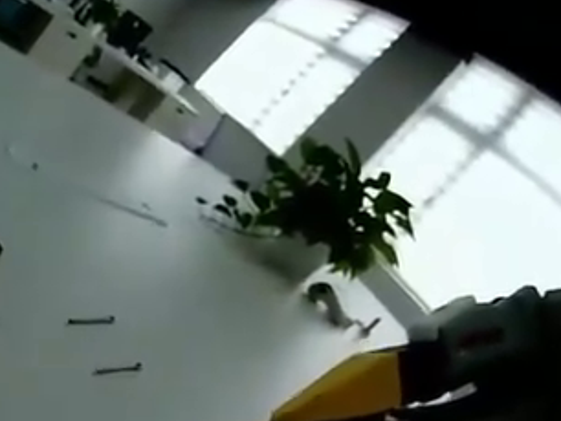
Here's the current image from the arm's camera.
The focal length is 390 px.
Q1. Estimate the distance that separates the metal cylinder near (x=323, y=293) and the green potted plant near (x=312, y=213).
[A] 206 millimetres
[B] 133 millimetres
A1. A

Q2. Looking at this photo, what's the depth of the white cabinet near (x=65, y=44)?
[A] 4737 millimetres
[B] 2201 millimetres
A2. B

